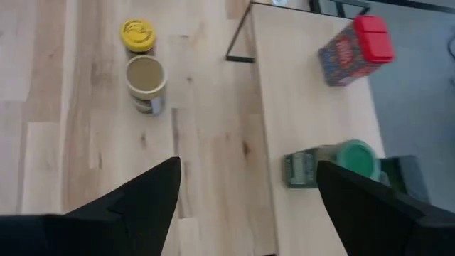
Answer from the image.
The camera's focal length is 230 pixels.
Work out the vector from the gripper's fingertips to the lid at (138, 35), giving x, y, z in millimetres along the camera axes x right, y down, z forward.
Answer:
(-140, -154, 219)
Output the position of the green-lidded jar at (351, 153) minus the position of the fingertips, along camera axes x right, y down, z forward, in millimetres.
Answer:
(99, 3, 95)
